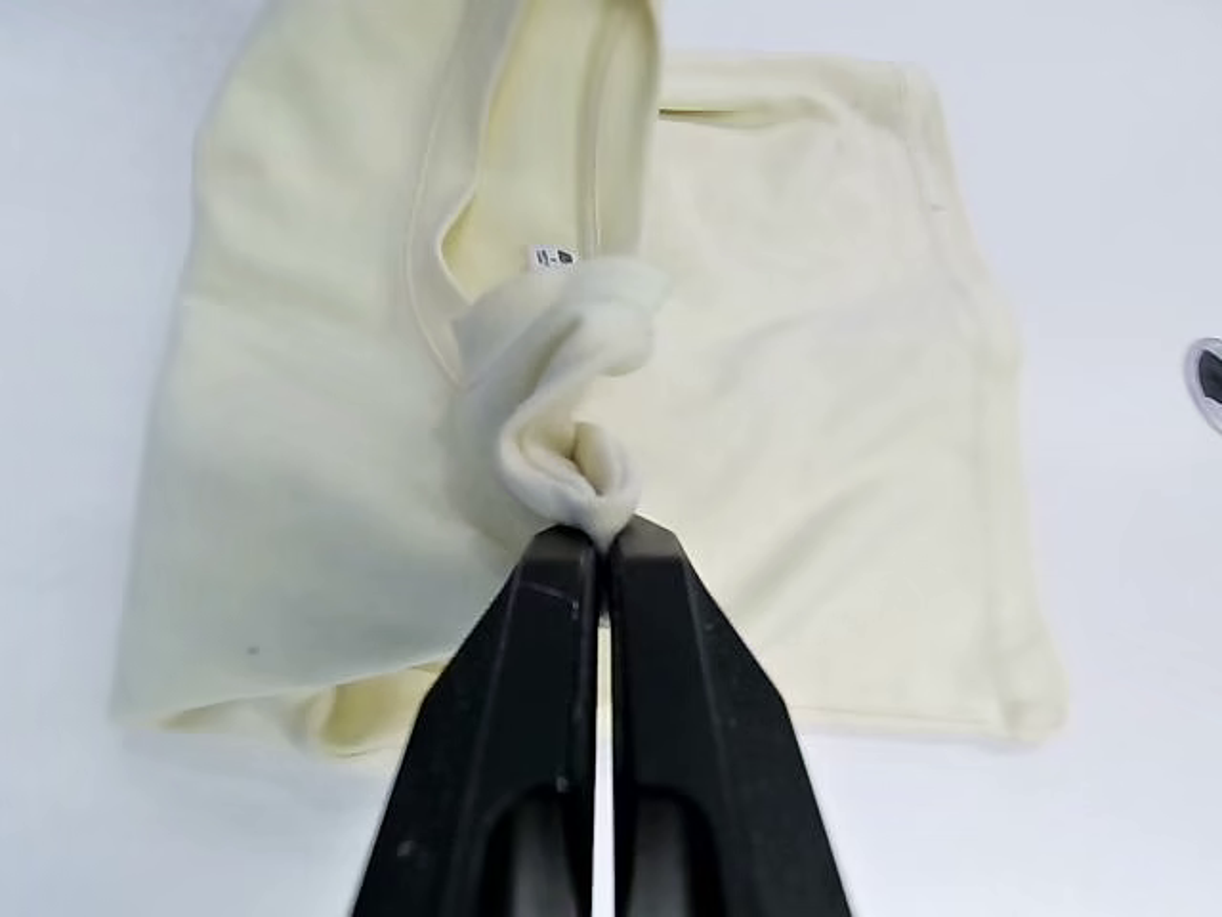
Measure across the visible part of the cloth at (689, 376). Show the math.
Real size ≈ 31.1 cm
Edges: (167, 376), (1016, 376)
Apparent size = 1016 − 167 = 849 px
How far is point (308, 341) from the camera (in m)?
0.173
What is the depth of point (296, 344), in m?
0.172
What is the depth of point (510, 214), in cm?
20.0
